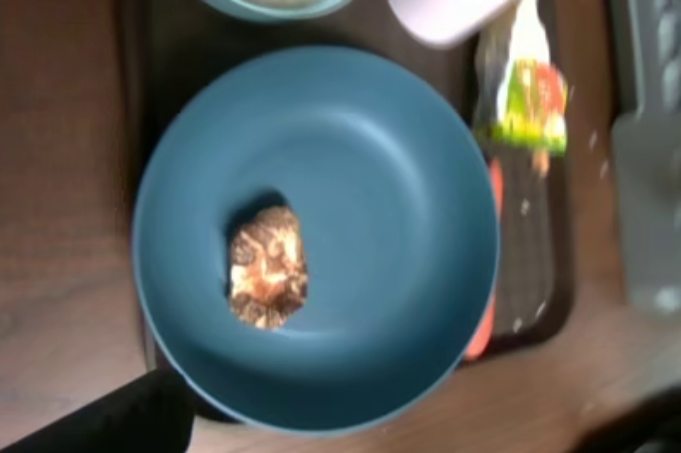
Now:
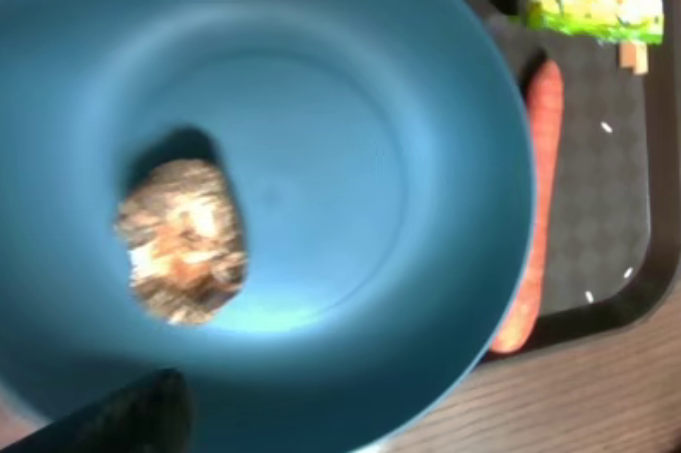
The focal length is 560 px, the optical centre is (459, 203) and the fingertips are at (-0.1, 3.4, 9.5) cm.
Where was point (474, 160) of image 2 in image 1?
[456, 220]
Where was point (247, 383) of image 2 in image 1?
[305, 374]
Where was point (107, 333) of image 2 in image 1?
[212, 331]
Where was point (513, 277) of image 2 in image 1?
[484, 300]
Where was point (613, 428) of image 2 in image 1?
[536, 428]
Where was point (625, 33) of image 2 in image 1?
[543, 145]
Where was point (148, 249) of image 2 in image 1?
[245, 270]
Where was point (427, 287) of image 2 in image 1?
[423, 310]
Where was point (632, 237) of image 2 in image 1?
[542, 282]
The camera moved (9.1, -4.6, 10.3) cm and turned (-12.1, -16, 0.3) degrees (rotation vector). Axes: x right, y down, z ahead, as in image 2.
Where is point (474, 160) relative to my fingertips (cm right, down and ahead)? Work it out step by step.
In image 1: (456, 220)
Lens distortion: small
Corrected for the turn = (456, 220) rotated by (12.1, 16, -0.3) degrees = (618, 98)
Disparity in x = 618 − 474 = 144 px
Pixels from centre = 618 − 459 = 159 px
Depth = (focal length × move right − pixels from centre × move ahead) / disparity = (560 × 9.1 − 159 × 10.3) / 144 = (5096 − 1637.7) / 144 = 3458.3 / 144 = 24.0 cm
Right of the camera = (x − centre x) × depth / focal length = (474 − 459) × 24.0 / 560 = 0.6 cm
Down from the camera = (y − centre y) × depth / focal length = (160 − 203) × 24.0 / 560 = -1.8 cm
From the fingertips = (right, down, depth) − fingertips = (0.6, -1.8, 24.0) − (-0.1, 3.4, 9.5) = (0.7, -5.2, 14.5) cm
Is that point where the fingertips would close? no
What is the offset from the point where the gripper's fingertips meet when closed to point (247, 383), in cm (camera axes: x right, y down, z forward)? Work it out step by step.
In image 1: (305, 374)
Lens distortion: small
Corrected for the turn = (305, 374) rotated by (12.1, 16, -0.3) degrees = (469, 247)
Disparity in x = 469 − 247 = 222 px
Pixels from centre = 469 − 459 = 10 px
Depth = (focal length × move right − pixels from centre × move ahead) / disparity = (560 × 9.1 − 10 × 10.3) / 222 = (5096 − 103) / 222 = 4993 / 222 = 22.5 cm
Right of the camera = (x − centre x) × depth / focal length = (247 − 459) × 22.5 / 560 = -8.5 cm
Down from the camera = (y − centre y) × depth / focal length = (383 − 203) × 22.5 / 560 = 7.2 cm
From the fingertips = (right, down, depth) − fingertips = (-8.5, 7.2, 22.5) − (-0.1, 3.4, 9.5) = (-8.4, 3.8, 13.0) cm
Is that point where the fingertips would close? no
